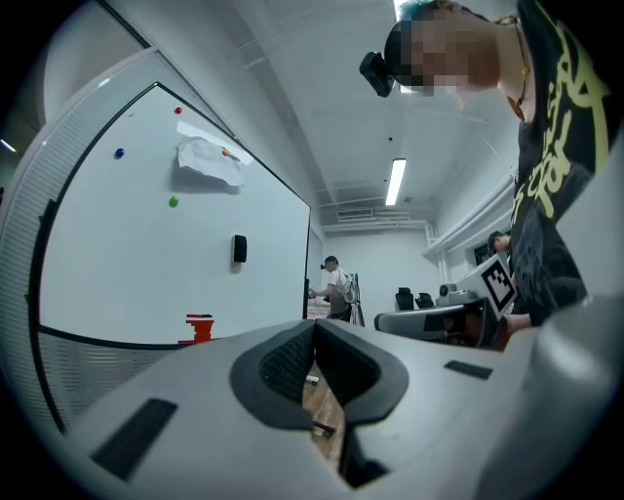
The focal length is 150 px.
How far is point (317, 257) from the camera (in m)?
3.925
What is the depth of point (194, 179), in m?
0.411
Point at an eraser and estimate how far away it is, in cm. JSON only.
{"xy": [240, 248], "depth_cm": 53.3}
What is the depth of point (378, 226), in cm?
416.2
